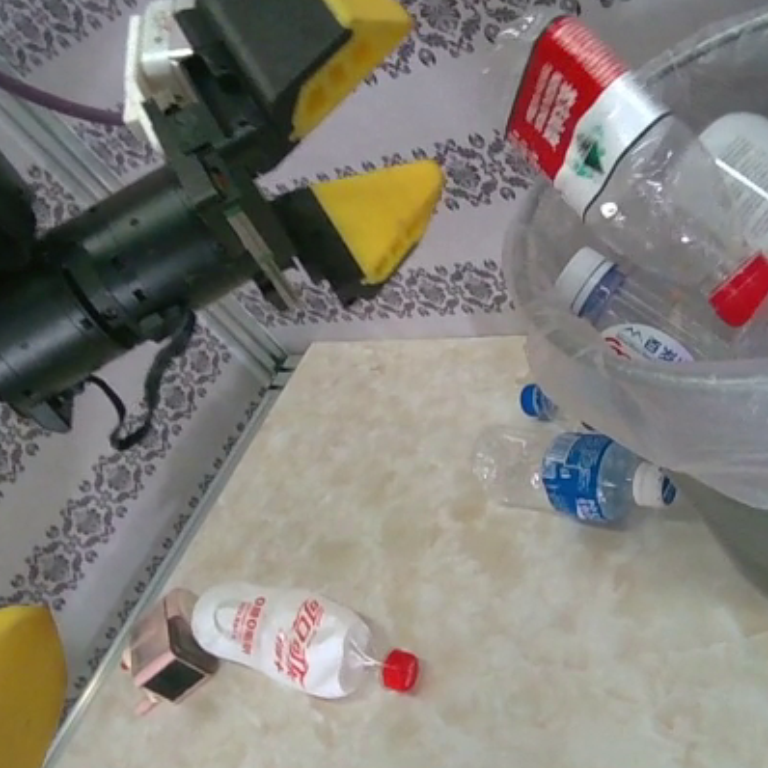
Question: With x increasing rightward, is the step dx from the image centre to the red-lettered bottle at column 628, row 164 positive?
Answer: yes

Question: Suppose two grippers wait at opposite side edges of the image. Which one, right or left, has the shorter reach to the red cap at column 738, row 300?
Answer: right

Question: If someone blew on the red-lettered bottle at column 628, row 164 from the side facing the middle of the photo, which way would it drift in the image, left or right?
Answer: right

